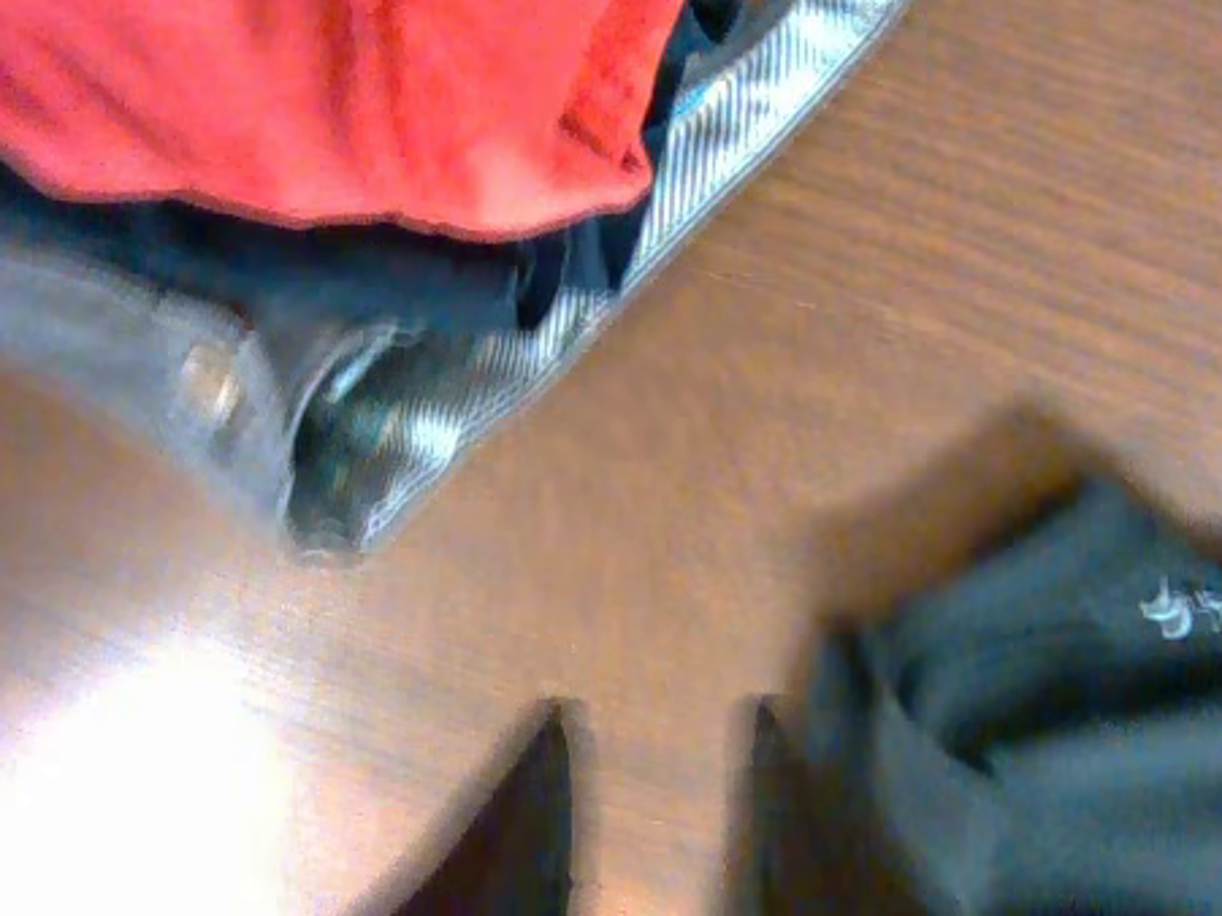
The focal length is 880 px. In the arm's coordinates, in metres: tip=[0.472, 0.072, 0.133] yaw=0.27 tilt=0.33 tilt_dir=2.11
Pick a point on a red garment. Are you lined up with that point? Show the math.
Red garment: pixel (283, 79)
Going straight down, the gripper lands at: (713, 483)
Gap right in the image ≈ -0.068 m
Gap up in the image ≈ 0.083 m
Image right, in the arm's axes = (cos(yaw), sin(yaw)) = (cos(0.27), sin(0.27)) = (0.964, 0.267)
Image up, in the arm's axes = (-sin(yaw), cos(yaw)) = (-0.267, 0.964)
Move = gap right × image right + gap up × image up = -0.068 × (0.964, 0.267) + 0.083 × (-0.267, 0.964) = (-0.088, 0.062) m
New position = tip + move = (0.472, 0.072) + (-0.088, 0.062) = (0.384, 0.134) m
Length of the move = √((-0.088)² + 0.062²) = 0.108 m
Lined up (within 0.02 m)? 0.108 ≥ 0.02, so no
